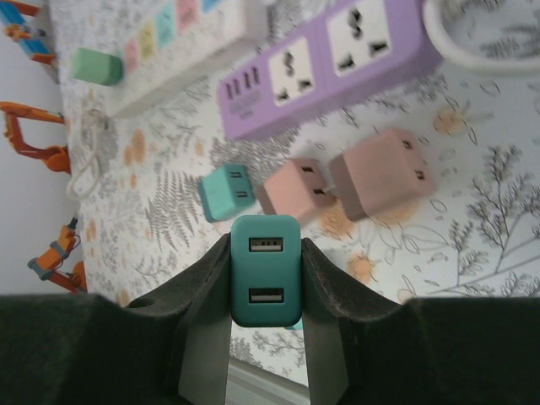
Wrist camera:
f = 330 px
Seen from the camera, which is farther off, the power strip at (364, 46) or the teal plug at (225, 191)?
Answer: The teal plug.
Can the hand, opened 3 cm, get around the teal plug at (225, 191)?
Answer: No.
Checking: how far is the green plug at (94, 67) from my camera right now?
Answer: 37.5 cm.
Determine the distance from the teal plug at (225, 191) to the power strip at (364, 46).
Answer: 15.6 cm.
